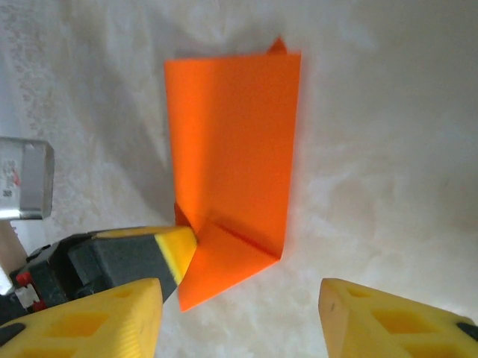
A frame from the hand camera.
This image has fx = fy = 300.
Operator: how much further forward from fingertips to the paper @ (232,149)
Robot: 9.0 centimeters
